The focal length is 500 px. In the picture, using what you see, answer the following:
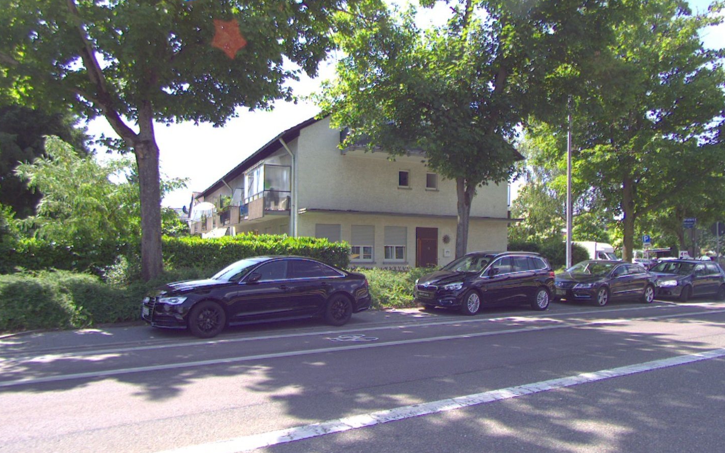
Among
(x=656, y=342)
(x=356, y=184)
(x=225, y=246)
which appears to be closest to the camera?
(x=656, y=342)

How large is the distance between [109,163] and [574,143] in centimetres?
1902

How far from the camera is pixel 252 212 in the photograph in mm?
23995

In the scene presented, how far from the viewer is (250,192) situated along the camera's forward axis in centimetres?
2457

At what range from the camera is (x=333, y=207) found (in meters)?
22.1

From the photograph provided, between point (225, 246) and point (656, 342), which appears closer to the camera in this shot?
point (656, 342)

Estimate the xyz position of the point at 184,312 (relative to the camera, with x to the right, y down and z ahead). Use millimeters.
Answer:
(-3225, 1501, 8785)

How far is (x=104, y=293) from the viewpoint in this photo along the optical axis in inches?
409

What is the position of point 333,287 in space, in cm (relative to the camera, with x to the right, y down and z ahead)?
(-63, 127, 1069)

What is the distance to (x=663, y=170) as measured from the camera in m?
22.0

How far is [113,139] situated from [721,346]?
13.2m

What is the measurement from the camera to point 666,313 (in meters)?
12.8

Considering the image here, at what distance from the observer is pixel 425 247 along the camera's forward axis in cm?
2555

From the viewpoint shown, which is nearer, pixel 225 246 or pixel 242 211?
pixel 225 246

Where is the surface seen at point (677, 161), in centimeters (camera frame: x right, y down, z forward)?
(1218, -240, 2033)

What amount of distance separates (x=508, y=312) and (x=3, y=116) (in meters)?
24.1

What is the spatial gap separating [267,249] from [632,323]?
10.9 meters

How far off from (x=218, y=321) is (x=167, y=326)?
1.12 meters

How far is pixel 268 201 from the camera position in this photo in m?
24.9

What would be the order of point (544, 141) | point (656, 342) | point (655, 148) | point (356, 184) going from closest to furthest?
point (656, 342) < point (655, 148) < point (544, 141) < point (356, 184)

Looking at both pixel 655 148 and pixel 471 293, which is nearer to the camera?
pixel 471 293

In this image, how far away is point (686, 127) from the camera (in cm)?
2498

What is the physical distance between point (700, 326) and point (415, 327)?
18.9ft
